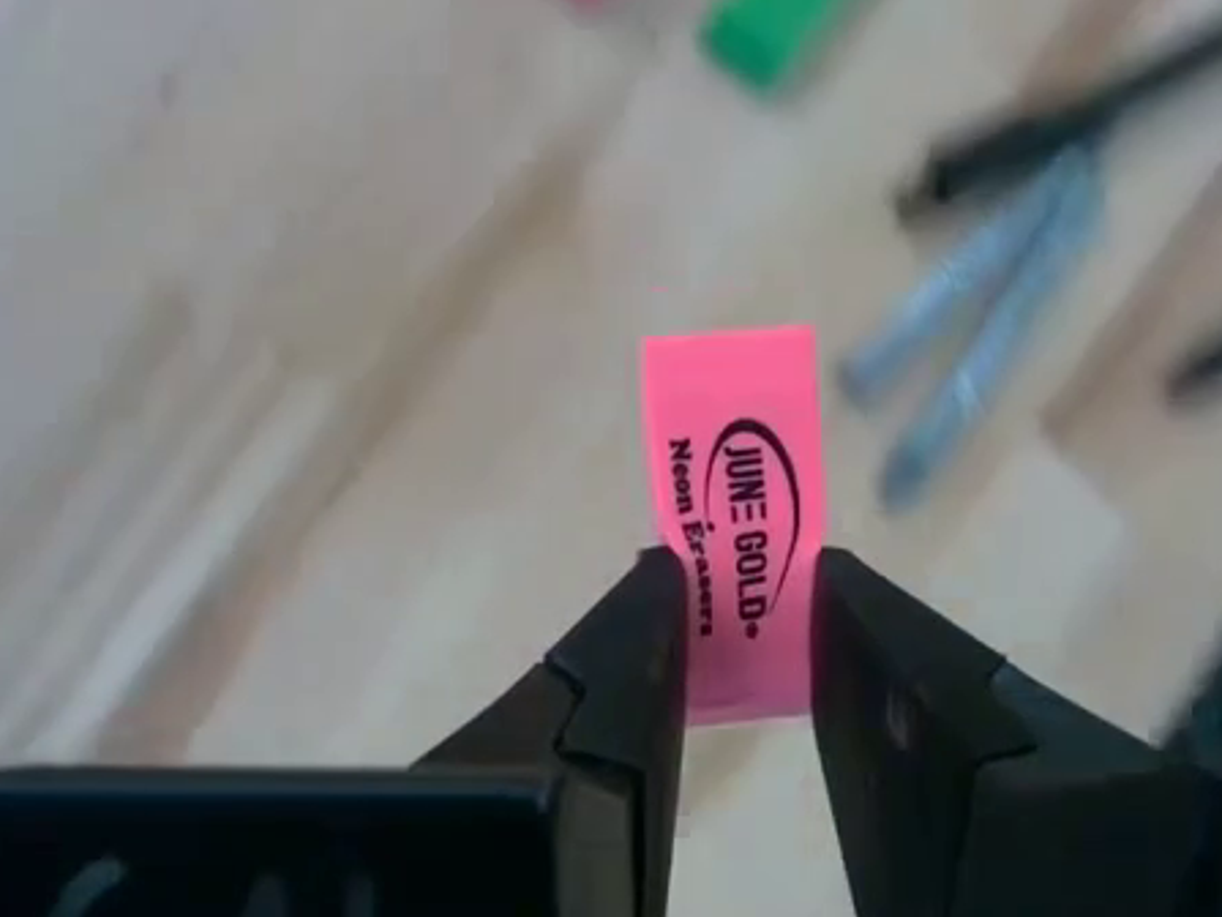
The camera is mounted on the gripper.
object length the pink eraser: 45mm
the pink eraser - width: 18mm
camera-to-pink eraser distance: 99mm
